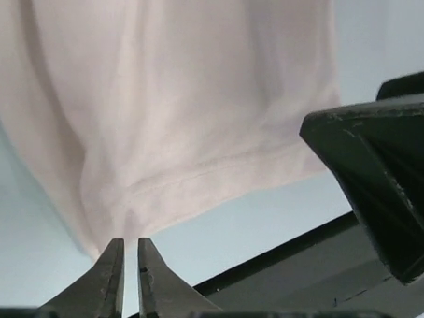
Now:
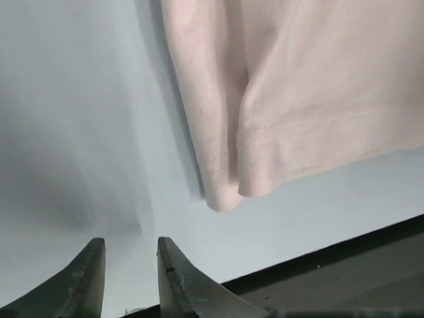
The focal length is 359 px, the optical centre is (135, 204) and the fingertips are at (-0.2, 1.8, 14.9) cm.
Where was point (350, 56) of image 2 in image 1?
[182, 130]
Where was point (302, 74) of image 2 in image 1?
[139, 149]
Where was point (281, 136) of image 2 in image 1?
[136, 199]
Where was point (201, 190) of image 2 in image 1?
[70, 239]
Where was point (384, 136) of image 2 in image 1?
[237, 183]
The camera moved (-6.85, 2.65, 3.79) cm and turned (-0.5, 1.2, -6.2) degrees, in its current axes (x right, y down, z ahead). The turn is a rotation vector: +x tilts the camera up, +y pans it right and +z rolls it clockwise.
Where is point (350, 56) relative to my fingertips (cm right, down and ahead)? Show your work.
In image 1: (182, 130)
Lens distortion: small
Corrected for the turn = (182, 130) rotated by (0.5, -1.2, 6.2) degrees = (182, 132)
Shift in x = 182 − 350 = -168 px
Pixels from centre = 182 − 135 = 47 px
Depth = (focal length × move right − pixels from centre × move ahead) / shift = (359 × (-6.85) − 47 × 3.79) / (-168) = (-2459.15 − 178.13) / (-168) = -2637.28 / (-168) = 15.7 cm
Right of the camera ≈ 9.6 cm
Down from the camera ≈ -6.6 cm
From the fingertips = (right, down, depth) − fingertips = (9.6, -6.6, 15.7) − (-0.2, 1.8, 14.9) = (9.8, -8.4, 0.8) cm
Between the fingers? no
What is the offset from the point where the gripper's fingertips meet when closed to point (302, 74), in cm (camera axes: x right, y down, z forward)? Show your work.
In image 1: (139, 149)
Lens distortion: small
Corrected for the turn = (139, 149) rotated by (0.5, -1.2, 6.2) degrees = (138, 146)
Shift in x = 138 − 302 = -164 px
Pixels from centre = 138 − 135 = 3 px
Depth = (focal length × move right − pixels from centre × move ahead) / shift = (359 × (-6.85) − 3 × 3.79) / (-164) = (-2459.15 − 11.37) / (-164) = -2470.52 / (-164) = 15.1 cm
Right of the camera = (x − centre x) × depth / focal length = (302 − 135) × 15.1 / 359 = 7.0 cm
Down from the camera = (y − centre y) × depth / focal length = (74 − 204) × 15.1 / 359 = -5.5 cm
From the fingertips = (right, down, depth) − fingertips = (7.0, -5.5, 15.1) − (-0.2, 1.8, 14.9) = (7.2, -7.3, 0.2) cm
Between the fingers? no
